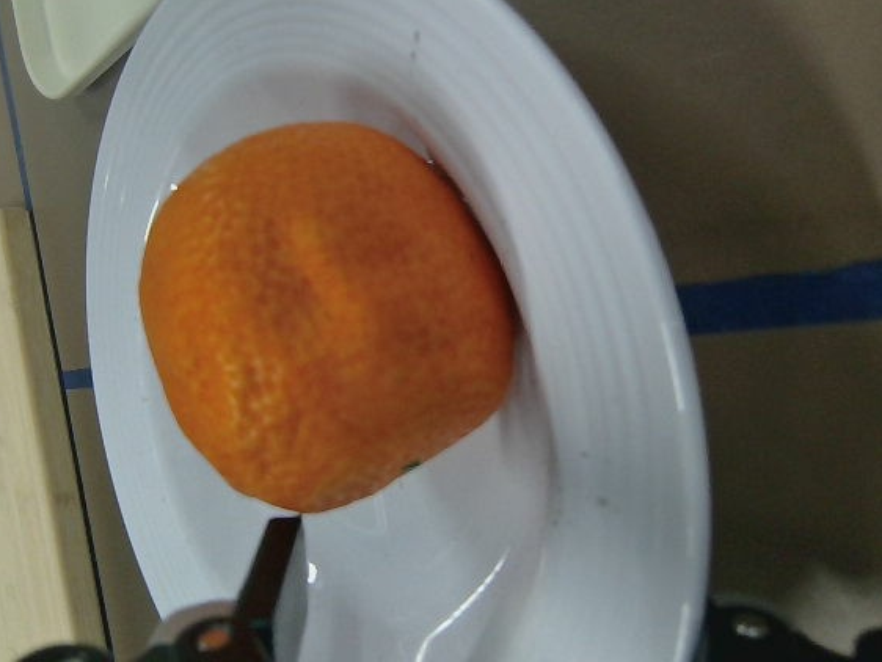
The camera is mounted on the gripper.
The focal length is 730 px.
> gripper aperture needed for the orange @ (325, 300) in millimeters? No need to be exact. Answer in a sentence.
My estimate is 65 millimetres.
